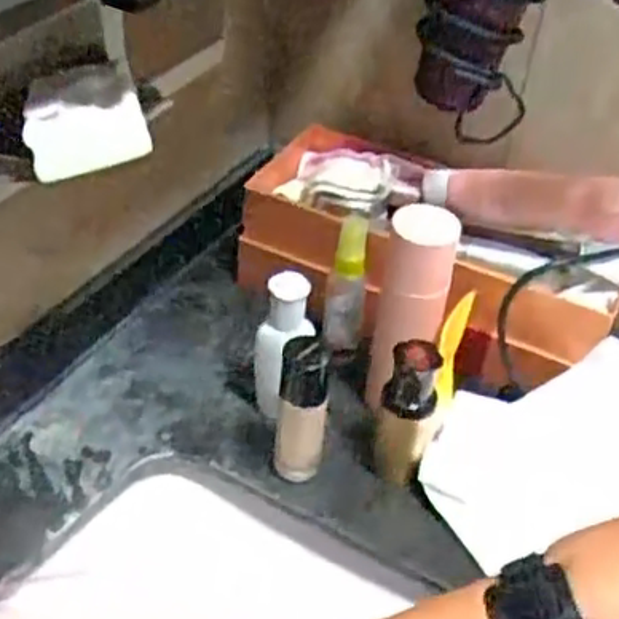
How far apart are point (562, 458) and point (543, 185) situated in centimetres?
21.3

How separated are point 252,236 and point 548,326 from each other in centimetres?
24.4

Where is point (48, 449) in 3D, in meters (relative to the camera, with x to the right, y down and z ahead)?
(-0.187, 0.100, 0.652)

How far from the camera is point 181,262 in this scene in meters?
0.74

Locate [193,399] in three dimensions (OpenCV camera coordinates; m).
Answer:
(-0.089, 0.069, 0.700)

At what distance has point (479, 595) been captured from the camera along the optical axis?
1.318 ft

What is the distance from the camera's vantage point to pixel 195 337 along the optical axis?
73.4 cm

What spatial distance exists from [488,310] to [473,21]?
0.21 metres

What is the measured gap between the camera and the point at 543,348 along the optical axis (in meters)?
0.71

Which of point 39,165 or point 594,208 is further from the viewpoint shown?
point 594,208

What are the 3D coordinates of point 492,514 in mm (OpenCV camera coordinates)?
(137, 154, 687)

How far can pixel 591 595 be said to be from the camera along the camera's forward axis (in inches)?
15.17

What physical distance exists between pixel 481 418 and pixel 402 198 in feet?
0.64

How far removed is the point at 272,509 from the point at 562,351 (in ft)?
0.83

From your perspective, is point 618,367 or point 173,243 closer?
point 618,367

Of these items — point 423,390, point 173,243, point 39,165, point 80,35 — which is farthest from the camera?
point 173,243

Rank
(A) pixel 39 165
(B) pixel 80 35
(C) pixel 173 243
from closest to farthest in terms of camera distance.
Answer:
(A) pixel 39 165
(B) pixel 80 35
(C) pixel 173 243

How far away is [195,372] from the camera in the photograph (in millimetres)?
714

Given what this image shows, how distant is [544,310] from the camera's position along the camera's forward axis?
2.254 ft

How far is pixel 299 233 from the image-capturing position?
74.0 cm

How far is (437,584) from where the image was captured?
23.90 inches

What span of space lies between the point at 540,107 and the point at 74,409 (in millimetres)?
419

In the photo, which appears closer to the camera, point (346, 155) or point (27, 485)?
point (27, 485)
